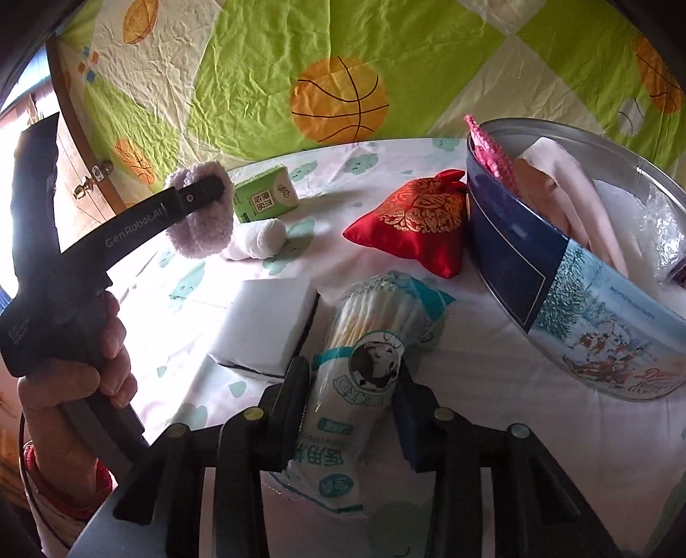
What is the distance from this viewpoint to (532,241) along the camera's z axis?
0.295ft

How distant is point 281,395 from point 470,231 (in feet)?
0.490

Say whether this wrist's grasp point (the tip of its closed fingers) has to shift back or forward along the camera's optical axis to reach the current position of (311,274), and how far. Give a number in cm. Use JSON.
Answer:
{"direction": "forward", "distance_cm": 6.7}

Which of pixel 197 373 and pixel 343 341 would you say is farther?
pixel 197 373

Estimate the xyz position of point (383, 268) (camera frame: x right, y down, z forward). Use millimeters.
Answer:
(26, -19, 182)

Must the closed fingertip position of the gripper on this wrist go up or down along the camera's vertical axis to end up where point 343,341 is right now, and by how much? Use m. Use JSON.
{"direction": "up", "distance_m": 0.019}

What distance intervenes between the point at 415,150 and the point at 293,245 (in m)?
0.226

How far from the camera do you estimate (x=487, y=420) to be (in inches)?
3.95

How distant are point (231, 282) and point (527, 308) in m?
0.222

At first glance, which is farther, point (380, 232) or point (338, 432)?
point (380, 232)

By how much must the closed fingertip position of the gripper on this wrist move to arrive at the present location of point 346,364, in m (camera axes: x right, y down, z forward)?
(-0.001, -0.011, -0.035)

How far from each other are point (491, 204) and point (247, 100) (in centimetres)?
40.5

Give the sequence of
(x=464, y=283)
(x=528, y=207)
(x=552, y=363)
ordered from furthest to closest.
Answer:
(x=464, y=283)
(x=552, y=363)
(x=528, y=207)

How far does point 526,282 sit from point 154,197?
0.594 feet

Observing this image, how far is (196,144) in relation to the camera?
0.401 meters

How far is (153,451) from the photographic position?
0.054 meters

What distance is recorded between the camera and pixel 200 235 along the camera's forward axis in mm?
160

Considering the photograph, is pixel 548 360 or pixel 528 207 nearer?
pixel 528 207

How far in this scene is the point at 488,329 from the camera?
5.15 inches

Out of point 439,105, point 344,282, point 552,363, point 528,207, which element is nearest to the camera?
point 528,207

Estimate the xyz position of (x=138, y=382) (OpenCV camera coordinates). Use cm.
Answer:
(-18.3, 7.6, 16.9)

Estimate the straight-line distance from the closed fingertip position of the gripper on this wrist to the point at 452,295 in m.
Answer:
0.077

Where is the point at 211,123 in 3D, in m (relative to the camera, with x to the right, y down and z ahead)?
(-0.244, -0.312, 0.357)

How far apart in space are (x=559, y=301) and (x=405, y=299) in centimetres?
7.2

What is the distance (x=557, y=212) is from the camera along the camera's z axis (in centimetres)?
11.2

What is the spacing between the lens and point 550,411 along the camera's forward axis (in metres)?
0.090

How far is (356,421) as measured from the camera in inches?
3.55
